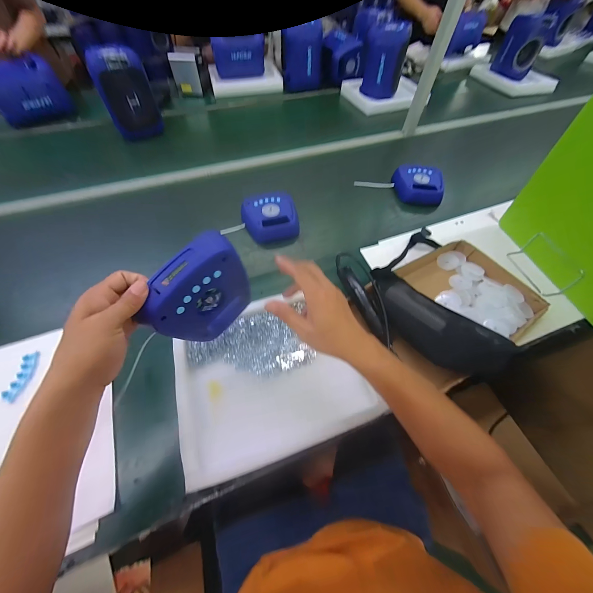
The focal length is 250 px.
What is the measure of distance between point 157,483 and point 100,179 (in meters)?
1.165

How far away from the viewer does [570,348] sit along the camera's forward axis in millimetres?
787

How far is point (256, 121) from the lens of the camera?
132.9 cm

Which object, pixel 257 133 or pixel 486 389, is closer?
pixel 486 389

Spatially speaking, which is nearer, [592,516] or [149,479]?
[149,479]

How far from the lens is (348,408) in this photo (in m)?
0.463

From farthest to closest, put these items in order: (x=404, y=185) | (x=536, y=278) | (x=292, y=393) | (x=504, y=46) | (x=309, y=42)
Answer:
(x=504, y=46) → (x=309, y=42) → (x=404, y=185) → (x=536, y=278) → (x=292, y=393)

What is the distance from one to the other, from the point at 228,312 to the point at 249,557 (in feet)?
1.466

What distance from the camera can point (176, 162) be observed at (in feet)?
4.035

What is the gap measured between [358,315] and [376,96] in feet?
3.854

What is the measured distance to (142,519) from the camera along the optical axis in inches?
15.20

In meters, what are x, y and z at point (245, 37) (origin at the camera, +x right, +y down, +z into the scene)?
(-0.230, -1.180, 1.160)

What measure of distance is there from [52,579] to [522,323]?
2.746 ft

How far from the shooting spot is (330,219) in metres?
0.837

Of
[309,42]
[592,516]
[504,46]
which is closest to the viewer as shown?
[592,516]

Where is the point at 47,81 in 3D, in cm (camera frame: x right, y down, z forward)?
(-99.0, -85.4, 101.4)

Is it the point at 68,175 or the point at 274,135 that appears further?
the point at 274,135

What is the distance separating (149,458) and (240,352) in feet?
0.743

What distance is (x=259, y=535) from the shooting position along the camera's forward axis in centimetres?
48.0

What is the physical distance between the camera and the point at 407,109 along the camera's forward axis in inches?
39.91

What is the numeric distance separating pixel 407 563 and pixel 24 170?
1.584 meters

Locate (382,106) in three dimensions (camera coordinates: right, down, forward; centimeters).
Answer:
(37.2, -82.1, 110.1)

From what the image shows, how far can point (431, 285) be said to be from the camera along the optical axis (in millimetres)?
648
